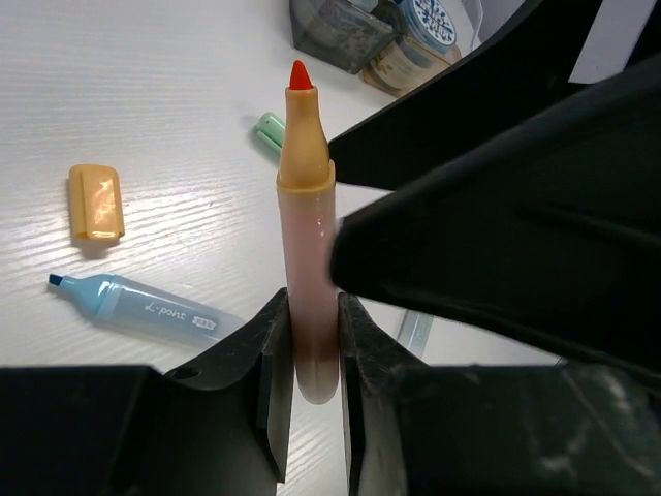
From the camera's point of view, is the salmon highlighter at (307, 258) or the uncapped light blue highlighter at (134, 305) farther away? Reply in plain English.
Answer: Between the uncapped light blue highlighter at (134, 305) and the salmon highlighter at (307, 258), the greater distance from the camera belongs to the uncapped light blue highlighter.
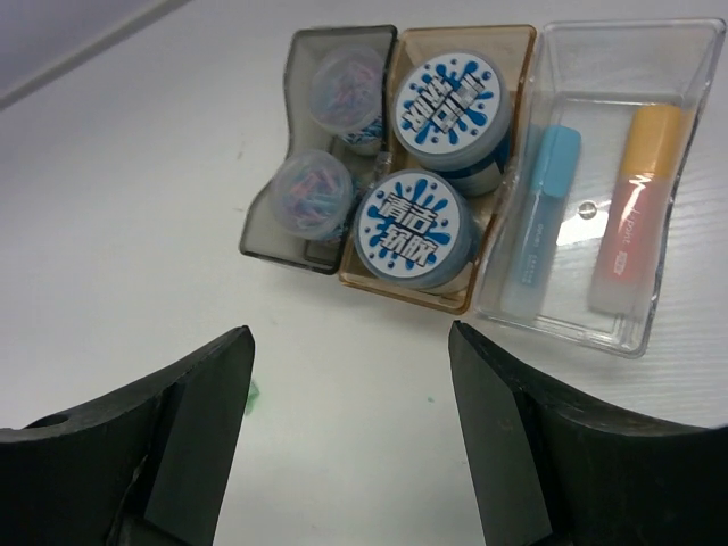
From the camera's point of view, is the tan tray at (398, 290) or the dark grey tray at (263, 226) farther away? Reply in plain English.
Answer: Between the dark grey tray at (263, 226) and the tan tray at (398, 290), the greater distance from the camera belongs to the dark grey tray.
